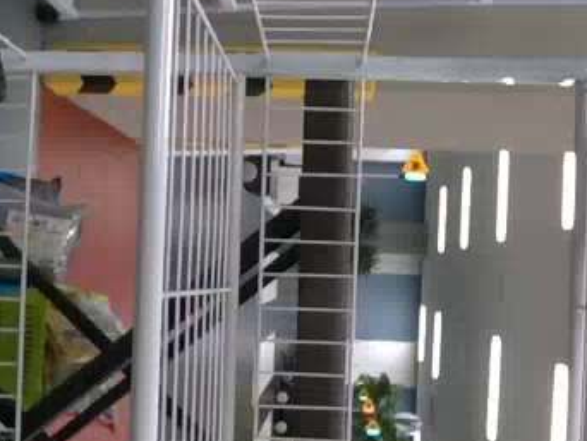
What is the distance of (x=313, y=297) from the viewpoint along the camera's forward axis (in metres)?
0.53

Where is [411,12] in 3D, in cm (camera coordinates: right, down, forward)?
(26.4, -46.7, 156.6)

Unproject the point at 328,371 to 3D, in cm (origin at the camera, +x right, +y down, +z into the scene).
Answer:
(2.7, 11.7, 51.8)

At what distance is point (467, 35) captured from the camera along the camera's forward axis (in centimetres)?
155.4

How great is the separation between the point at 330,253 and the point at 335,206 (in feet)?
0.12

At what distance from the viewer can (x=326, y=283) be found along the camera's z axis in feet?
1.72

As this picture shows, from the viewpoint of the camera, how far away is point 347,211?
524 millimetres

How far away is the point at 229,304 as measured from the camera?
0.53 m

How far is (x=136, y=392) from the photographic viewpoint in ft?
0.91

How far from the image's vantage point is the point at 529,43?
5.062ft

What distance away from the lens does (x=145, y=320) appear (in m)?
0.28

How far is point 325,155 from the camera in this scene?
1.765 ft

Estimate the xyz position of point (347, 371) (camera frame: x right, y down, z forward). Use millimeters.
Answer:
(41, 117, 515)
